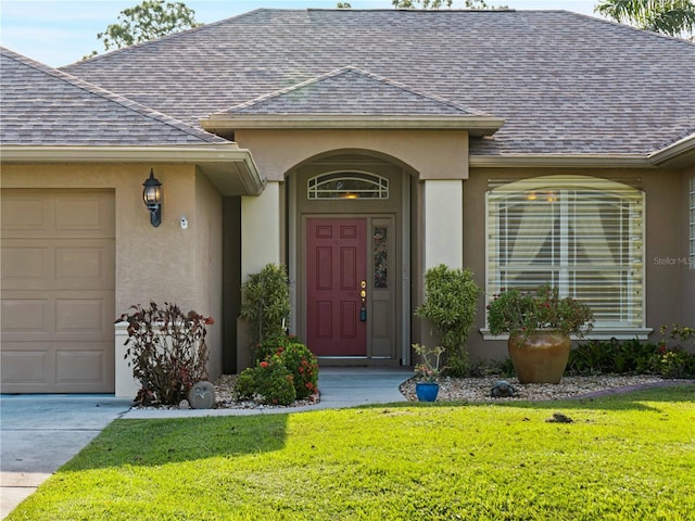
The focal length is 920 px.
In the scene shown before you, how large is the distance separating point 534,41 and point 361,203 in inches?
200

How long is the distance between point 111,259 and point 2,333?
1.50 meters

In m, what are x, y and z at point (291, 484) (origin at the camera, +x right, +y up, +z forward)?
(-0.37, -1.47, 6.03)

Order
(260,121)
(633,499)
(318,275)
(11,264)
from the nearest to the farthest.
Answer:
1. (633,499)
2. (11,264)
3. (260,121)
4. (318,275)

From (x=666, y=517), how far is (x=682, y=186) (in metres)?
8.57

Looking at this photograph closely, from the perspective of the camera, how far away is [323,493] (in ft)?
19.2

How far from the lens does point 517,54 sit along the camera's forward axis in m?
16.4

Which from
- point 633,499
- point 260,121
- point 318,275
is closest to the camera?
point 633,499

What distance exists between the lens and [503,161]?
12.8 metres

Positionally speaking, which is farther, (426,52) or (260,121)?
(426,52)

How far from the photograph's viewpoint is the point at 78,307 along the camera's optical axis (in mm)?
10477

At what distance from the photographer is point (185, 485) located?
601 centimetres

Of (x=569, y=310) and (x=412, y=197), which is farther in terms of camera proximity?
(x=412, y=197)

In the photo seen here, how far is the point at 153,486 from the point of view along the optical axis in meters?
5.97

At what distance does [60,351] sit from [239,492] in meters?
5.31

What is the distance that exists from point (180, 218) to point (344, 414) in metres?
3.21

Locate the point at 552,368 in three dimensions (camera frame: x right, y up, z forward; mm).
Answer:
(2530, -1335, 11367)

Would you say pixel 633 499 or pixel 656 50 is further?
pixel 656 50

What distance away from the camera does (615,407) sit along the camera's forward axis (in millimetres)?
8930

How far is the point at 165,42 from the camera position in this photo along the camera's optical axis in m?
16.6

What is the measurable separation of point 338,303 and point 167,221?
15.8ft

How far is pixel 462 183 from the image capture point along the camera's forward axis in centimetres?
1288

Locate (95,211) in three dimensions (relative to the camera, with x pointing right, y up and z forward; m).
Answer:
(-2.88, 0.56, 10.50)
